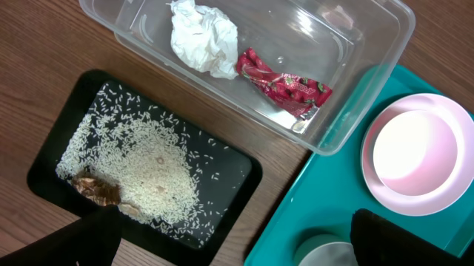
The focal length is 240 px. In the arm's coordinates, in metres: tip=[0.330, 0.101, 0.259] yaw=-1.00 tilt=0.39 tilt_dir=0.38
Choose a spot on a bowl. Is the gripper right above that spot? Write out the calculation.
Bowl: pixel (415, 147)
Going straight down, the gripper lands at: (222, 143)
Offset right in the picture ≈ 0.293 m
Offset up in the picture ≈ -0.004 m
Picture right, in the arm's axes = (cos(yaw), sin(yaw)) = (cos(-1.00), sin(-1.00)) = (0.540, -0.841)
Picture up, in the arm's axes = (-sin(yaw), cos(yaw)) = (0.841, 0.540)
Move = offset right × picture right + offset up × picture up = 0.293 × (0.540, -0.841) + (-0.004) × (0.841, 0.540) = (0.155, -0.249) m
Goal = tip + move = (0.330, 0.101) + (0.155, -0.249) = (0.485, -0.148) m
Distance to move = √(0.155² + (-0.249)²) = 0.293 m
Lined up (within 0.02 m)? 0.293 ≥ 0.02, so no
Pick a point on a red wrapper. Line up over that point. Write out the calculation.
Red wrapper: pixel (297, 92)
Going straight down, the gripper lands at: (222, 143)
Offset right in the picture ≈ 0.093 m
Offset up in the picture ≈ 0.071 m
Picture right, in the arm's axes = (cos(yaw), sin(yaw)) = (cos(-1.00), sin(-1.00)) = (0.540, -0.841)
Picture up, in the arm's axes = (-sin(yaw), cos(yaw)) = (0.841, 0.540)
Move = offset right × picture right + offset up × picture up = 0.093 × (0.540, -0.841) + 0.071 × (0.841, 0.540) = (0.110, -0.040) m
Goal = tip + move = (0.330, 0.101) + (0.110, -0.040) = (0.440, 0.061) m
Distance to move = √(0.110² + (-0.040)²) = 0.117 m
Lined up to begin with (within 0.02 m)? 0.117 ≥ 0.02, so no
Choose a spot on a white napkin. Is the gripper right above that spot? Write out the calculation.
White napkin: pixel (204, 29)
Going straight down, the gripper lands at: (222, 143)
Offset right in the picture ≈ -0.025 m
Offset up in the picture ≈ 0.149 m
Picture right, in the arm's axes = (cos(yaw), sin(yaw)) = (cos(-1.00), sin(-1.00)) = (0.540, -0.841)
Picture up, in the arm's axes = (-sin(yaw), cos(yaw)) = (0.841, 0.540)
Move = offset right × picture right + offset up × picture up = -0.025 × (0.540, -0.841) + 0.149 × (0.841, 0.540) = (0.112, 0.101) m
Goal = tip + move = (0.330, 0.101) + (0.112, 0.101) = (0.442, 0.202) m
Distance to move = √(0.112² + 0.101²) = 0.151 m
Lined up (within 0.02 m)? 0.151 ≥ 0.02, so no
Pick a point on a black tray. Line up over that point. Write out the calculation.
Black tray: pixel (229, 192)
Going straight down, the gripper lands at: (222, 143)
Offset right in the picture ≈ 0.011 m
Offset up in the picture ≈ -0.076 m
Picture right, in the arm's axes = (cos(yaw), sin(yaw)) = (cos(-1.00), sin(-1.00)) = (0.540, -0.841)
Picture up, in the arm's axes = (-sin(yaw), cos(yaw)) = (0.841, 0.540)
Move = offset right × picture right + offset up × picture up = 0.011 × (0.540, -0.841) + (-0.076) × (0.841, 0.540) = (-0.058, -0.050) m
Goal = tip + move = (0.330, 0.101) + (-0.058, -0.050) = (0.272, 0.051) m
Distance to move = √((-0.058)² + (-0.050)²) = 0.077 m
Lined up to begin with (within 0.02 m)? 0.077 ≥ 0.02, so no
